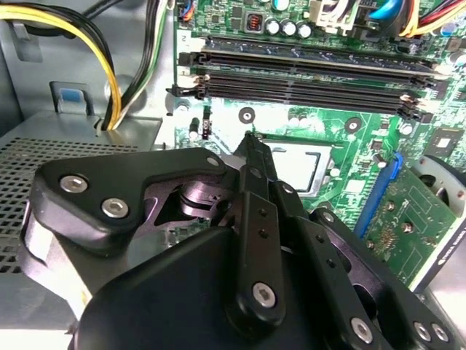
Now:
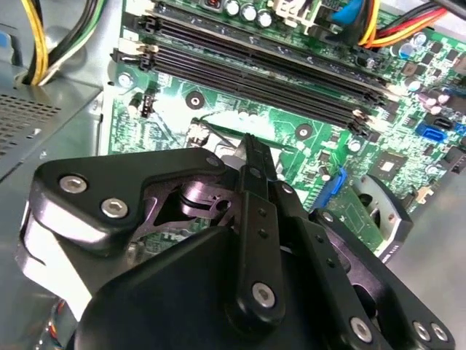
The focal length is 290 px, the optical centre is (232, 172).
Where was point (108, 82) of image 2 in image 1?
[167, 114]
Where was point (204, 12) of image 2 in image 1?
[246, 35]
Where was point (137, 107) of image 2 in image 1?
[197, 131]
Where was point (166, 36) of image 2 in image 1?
[215, 64]
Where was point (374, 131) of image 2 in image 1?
[426, 112]
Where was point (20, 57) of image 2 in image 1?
[91, 107]
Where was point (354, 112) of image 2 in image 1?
[401, 98]
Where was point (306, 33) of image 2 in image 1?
[344, 34]
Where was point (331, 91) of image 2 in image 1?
[376, 82]
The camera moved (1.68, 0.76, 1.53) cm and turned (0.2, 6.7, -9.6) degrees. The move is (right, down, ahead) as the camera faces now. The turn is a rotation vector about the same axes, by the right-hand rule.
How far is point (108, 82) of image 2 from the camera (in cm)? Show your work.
In image 1: (167, 114)
Lens distortion: small
Without the rotation = (167, 114) rotated by (-0.2, -6.7, 9.6) degrees = (142, 100)
Disparity in x = 142 − 108 = 34 px
Pixels from centre = 142 − 232 = -90 px
Depth = (focal length × move right − pixels from centre × move ahead) ÷ disparity = (290 × 1.68 − (-90) × 1.53) ÷ 34 = (487.2 − (-137.7)) ÷ 34 = 624.9 ÷ 34 = 18.4 cm
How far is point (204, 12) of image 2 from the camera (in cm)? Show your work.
In image 1: (246, 35)
Lens distortion: small
Without the rotation = (246, 35) rotated by (-0.2, -6.7, 9.6) degrees = (235, 38)
Disparity in x = 235 − 204 = 31 px
Pixels from centre = 235 − 232 = 3 px
Depth = (focal length × move right − pixels from centre × move ahead) ÷ disparity = (290 × 1.68 − 3 × 1.53) ÷ 31 = (487.2 − 4.59) ÷ 31 = 482.61 ÷ 31 = 15.6 cm
